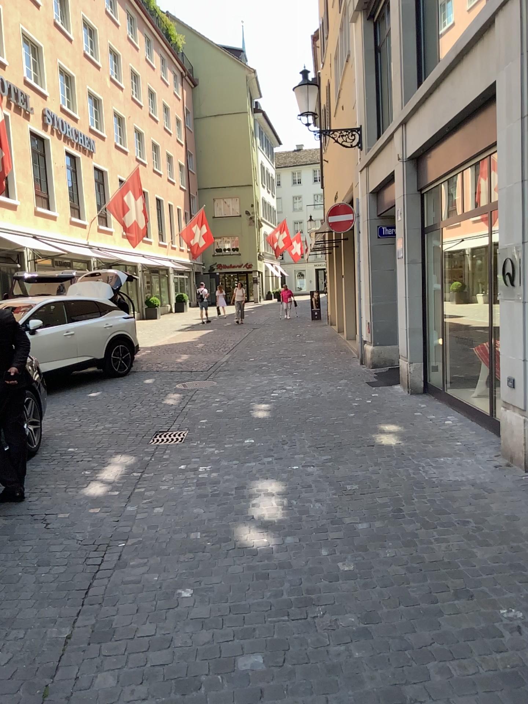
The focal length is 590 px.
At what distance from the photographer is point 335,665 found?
7.99 feet

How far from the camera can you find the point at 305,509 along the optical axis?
4141 mm

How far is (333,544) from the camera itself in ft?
11.6

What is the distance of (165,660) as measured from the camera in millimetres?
2555

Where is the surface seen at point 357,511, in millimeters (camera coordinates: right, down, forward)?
(634, 1108, 4020)

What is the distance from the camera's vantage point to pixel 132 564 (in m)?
3.47

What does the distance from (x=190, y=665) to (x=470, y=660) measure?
117 cm

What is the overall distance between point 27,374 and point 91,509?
1.34m

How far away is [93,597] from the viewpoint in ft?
10.2

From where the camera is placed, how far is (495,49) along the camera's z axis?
4.55m

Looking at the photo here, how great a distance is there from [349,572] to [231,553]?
749mm

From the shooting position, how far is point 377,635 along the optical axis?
2.61 m

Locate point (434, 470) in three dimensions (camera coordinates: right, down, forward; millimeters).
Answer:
(1361, 967, 4711)

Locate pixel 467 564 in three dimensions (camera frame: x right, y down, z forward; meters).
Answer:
(1.10, 1.16, 3.18)

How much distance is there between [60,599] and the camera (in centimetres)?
311
